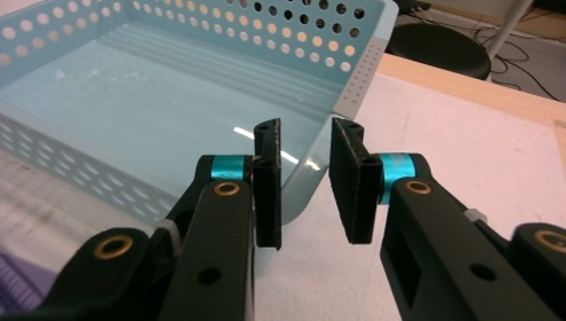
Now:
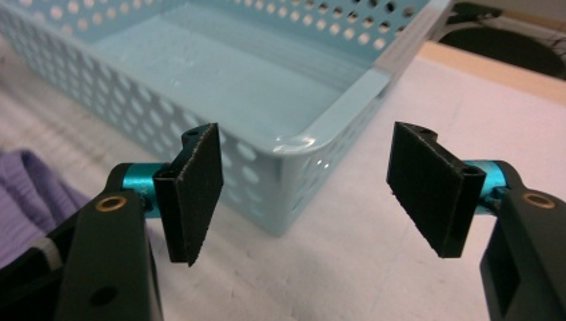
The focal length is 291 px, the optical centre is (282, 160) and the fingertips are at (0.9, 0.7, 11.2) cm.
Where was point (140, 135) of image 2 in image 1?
[96, 189]
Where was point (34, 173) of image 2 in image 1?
out of view
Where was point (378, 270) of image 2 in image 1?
[354, 297]
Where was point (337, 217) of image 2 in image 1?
[310, 247]
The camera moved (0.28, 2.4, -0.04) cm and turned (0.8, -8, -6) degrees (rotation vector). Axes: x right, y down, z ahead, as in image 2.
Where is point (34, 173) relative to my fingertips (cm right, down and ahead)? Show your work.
In image 1: out of view, so can't triangulate
Estimated depth ≈ 17.0 cm
Right of the camera ≈ -14.7 cm
Down from the camera ≈ 0.8 cm
From the fingertips = (right, down, depth) − fingertips = (-14.7, 0.8, 17.0) − (0.9, 0.7, 11.2) = (-15.6, 0.1, 5.8) cm
Is that point where the fingertips would close? no
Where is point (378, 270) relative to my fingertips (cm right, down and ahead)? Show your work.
In image 1: (354, 297)
Lens distortion: small
Corrected for the turn = (354, 297) rotated by (-0.8, 8, 6) degrees = (384, 317)
Disparity in y = 317 − 270 = 47 px
Pixels from centre = 317 − 160 = 157 px
Depth = (focal length × move down − pixels from centre × move ahead) ÷ disparity = (291 × 2.4 − 157 × (-0.04)) ÷ 47 = (698.4 − (-6.28)) ÷ 47 = 704.68 ÷ 47 = 15.0 cm
Right of the camera = (x − centre x) × depth ÷ focal length = (378 − 282) × 15.0 ÷ 291 = 4.9 cm
Down from the camera = (y − centre y) × depth ÷ focal length = (270 − 160) × 15.0 ÷ 291 = 5.7 cm
From the fingertips = (right, down, depth) − fingertips = (4.9, 5.7, 15.0) − (0.9, 0.7, 11.2) = (4.0, 5.0, 3.8) cm
Is that point where the fingertips would close? no
